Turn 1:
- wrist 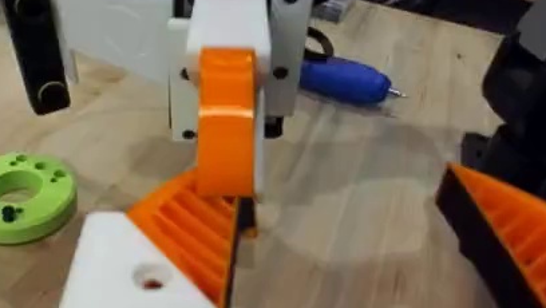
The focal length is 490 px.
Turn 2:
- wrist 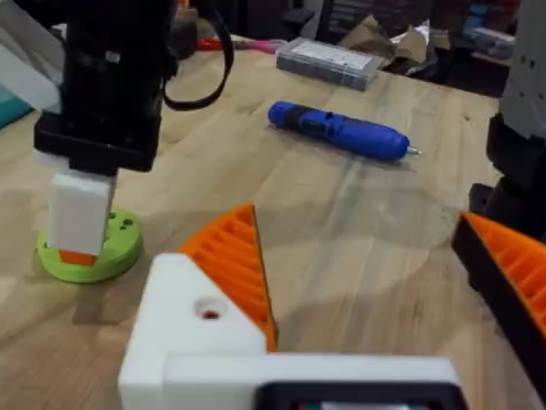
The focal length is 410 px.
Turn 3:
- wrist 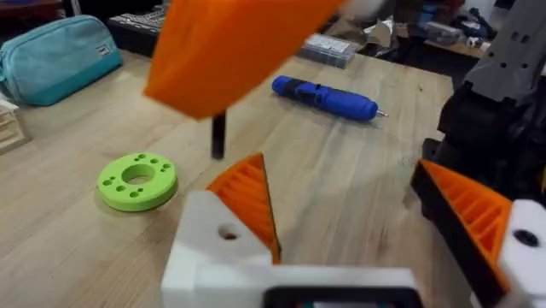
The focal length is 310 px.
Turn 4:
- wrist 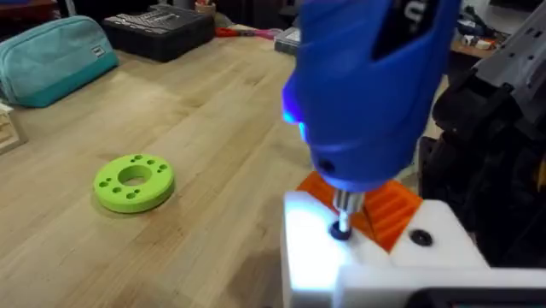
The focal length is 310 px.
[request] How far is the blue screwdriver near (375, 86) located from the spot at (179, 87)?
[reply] 0.576 metres
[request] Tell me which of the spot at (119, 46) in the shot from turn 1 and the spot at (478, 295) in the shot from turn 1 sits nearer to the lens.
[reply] The spot at (119, 46) in the shot from turn 1
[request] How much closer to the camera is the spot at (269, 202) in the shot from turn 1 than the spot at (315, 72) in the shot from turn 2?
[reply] 0.378 metres
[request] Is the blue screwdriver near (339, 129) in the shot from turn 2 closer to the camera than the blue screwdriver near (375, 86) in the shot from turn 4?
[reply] No
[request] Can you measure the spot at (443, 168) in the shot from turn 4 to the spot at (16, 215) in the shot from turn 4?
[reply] 0.496 metres
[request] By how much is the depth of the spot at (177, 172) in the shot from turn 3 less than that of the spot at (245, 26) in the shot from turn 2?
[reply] 1.299 metres
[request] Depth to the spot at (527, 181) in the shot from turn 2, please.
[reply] 0.363 metres
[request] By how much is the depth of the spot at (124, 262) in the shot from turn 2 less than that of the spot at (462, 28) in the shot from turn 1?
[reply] 0.521 metres
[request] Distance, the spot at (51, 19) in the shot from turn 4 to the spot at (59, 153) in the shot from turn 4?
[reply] 1.266 metres
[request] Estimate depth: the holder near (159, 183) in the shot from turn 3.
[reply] 0.365 metres
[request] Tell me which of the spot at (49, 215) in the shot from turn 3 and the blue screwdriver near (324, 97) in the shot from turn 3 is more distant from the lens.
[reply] The blue screwdriver near (324, 97) in the shot from turn 3
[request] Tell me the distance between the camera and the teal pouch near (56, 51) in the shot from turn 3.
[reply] 0.508 metres
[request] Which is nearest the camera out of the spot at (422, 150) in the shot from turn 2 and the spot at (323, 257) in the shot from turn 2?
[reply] The spot at (323, 257) in the shot from turn 2
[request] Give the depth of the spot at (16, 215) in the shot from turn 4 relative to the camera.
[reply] 0.333 metres
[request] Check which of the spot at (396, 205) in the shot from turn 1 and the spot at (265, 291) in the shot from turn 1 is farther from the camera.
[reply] The spot at (396, 205) in the shot from turn 1
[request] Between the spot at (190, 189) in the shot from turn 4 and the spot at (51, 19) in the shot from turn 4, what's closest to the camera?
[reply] The spot at (190, 189) in the shot from turn 4
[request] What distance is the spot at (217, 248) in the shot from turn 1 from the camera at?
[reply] 0.167 metres
